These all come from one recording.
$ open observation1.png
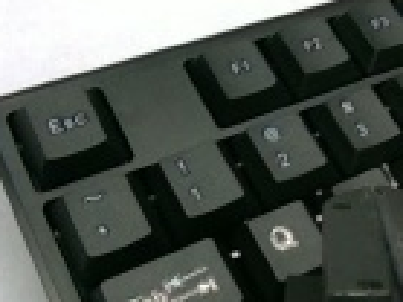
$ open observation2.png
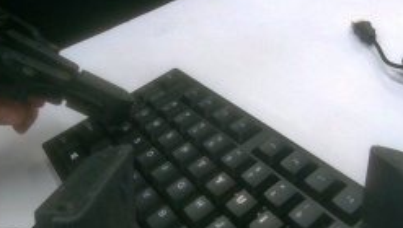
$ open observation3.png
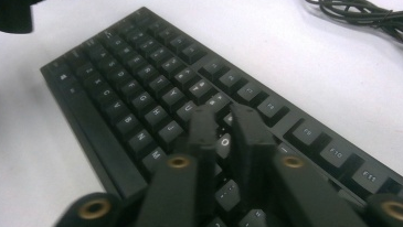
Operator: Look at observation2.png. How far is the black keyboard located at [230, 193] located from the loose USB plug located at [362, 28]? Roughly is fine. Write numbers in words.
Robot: Twenty-three centimetres
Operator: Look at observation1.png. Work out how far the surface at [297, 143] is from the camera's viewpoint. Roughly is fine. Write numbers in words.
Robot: Thirteen centimetres
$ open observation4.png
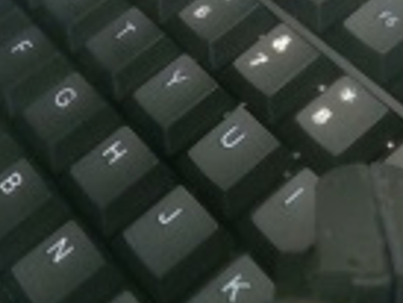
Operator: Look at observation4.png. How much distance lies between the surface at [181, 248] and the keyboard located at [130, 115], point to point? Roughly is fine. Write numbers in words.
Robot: Three centimetres
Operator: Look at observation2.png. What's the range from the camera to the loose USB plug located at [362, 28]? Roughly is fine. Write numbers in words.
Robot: Thirty-three centimetres
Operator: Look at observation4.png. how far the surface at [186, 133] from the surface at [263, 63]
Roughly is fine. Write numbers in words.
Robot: Two centimetres
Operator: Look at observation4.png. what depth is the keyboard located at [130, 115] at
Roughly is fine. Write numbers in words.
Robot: Fourteen centimetres
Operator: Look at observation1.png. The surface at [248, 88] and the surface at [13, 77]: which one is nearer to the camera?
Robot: The surface at [248, 88]
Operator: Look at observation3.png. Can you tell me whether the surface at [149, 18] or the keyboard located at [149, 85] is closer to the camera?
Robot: The keyboard located at [149, 85]
